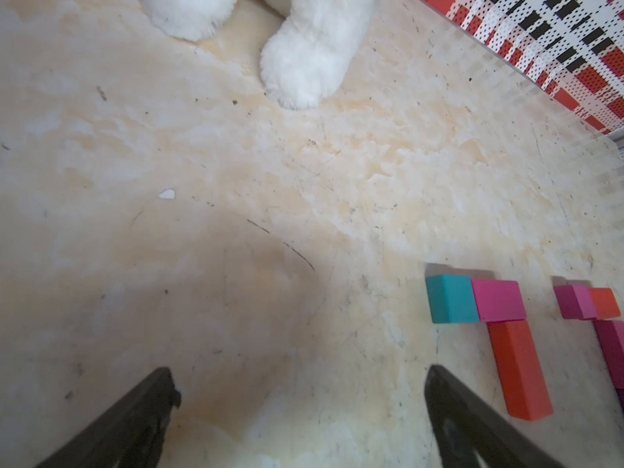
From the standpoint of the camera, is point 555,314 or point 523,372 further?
point 555,314

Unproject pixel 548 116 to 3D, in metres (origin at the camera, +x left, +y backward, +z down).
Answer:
(-0.371, -0.433, -0.173)

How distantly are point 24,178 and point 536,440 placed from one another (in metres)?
0.344

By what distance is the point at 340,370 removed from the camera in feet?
0.477

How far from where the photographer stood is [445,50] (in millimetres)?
326

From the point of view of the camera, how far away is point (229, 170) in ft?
0.483

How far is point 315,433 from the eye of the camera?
0.426ft

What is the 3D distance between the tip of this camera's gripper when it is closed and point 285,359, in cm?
4.0

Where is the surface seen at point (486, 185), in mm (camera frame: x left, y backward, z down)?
(-176, -277, -46)

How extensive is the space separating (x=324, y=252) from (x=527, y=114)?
1.365 feet

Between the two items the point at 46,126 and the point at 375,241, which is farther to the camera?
the point at 375,241

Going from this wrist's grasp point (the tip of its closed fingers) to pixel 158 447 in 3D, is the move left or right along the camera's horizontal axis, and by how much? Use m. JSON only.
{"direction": "left", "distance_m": 0.045}

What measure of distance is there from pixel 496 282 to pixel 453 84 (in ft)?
0.729

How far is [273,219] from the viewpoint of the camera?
0.499 feet

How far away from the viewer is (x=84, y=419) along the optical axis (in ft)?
0.302

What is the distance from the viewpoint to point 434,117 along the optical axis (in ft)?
0.883

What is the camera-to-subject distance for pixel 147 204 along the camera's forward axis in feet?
0.400

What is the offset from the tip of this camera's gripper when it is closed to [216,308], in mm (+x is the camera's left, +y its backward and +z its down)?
(41, -28, -16)

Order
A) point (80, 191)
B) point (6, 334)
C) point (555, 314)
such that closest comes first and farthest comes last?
1. point (6, 334)
2. point (80, 191)
3. point (555, 314)

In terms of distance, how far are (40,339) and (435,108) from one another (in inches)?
12.95

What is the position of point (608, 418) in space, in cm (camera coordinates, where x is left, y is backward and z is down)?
(-27.3, -25.9, 16.0)

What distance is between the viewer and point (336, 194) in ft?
0.589

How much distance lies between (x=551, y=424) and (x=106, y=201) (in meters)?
0.336

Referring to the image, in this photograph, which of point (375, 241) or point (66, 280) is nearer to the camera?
point (66, 280)

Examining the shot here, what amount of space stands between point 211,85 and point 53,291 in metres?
0.128

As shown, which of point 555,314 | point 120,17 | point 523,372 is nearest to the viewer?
point 120,17

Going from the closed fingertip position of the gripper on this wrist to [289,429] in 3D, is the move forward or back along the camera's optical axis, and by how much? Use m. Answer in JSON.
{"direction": "forward", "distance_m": 0.029}
